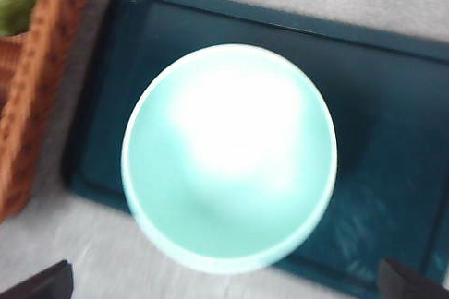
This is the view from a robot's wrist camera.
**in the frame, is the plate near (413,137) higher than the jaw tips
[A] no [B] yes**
B

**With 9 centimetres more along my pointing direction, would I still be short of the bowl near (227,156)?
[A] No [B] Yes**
B

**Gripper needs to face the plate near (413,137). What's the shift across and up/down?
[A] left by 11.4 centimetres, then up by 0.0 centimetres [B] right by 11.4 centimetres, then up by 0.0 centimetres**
B

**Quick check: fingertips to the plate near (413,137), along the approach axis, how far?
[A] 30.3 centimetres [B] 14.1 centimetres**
B

